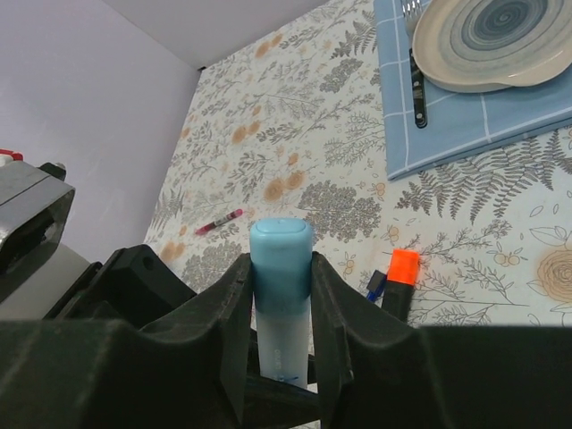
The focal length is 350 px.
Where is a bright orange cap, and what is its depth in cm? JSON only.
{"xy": [404, 267], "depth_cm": 33.8}
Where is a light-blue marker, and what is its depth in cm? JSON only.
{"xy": [281, 241], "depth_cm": 12.5}
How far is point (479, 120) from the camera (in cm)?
34.5
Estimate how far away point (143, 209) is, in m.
0.81
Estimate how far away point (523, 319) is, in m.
0.28
